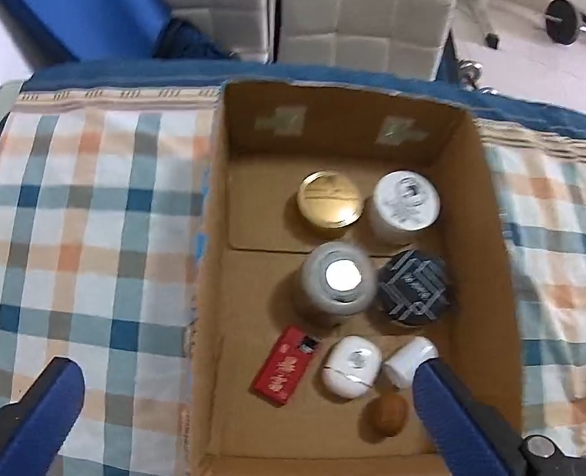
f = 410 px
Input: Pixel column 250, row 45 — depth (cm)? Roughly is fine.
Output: 95 cm
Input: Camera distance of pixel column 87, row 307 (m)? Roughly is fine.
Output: 0.38 m
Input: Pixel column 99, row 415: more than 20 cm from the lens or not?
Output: yes
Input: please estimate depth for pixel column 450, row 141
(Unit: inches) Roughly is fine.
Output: 17 in
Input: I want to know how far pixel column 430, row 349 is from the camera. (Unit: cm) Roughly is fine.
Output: 36 cm
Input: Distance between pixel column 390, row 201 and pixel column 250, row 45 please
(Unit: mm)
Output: 738 mm
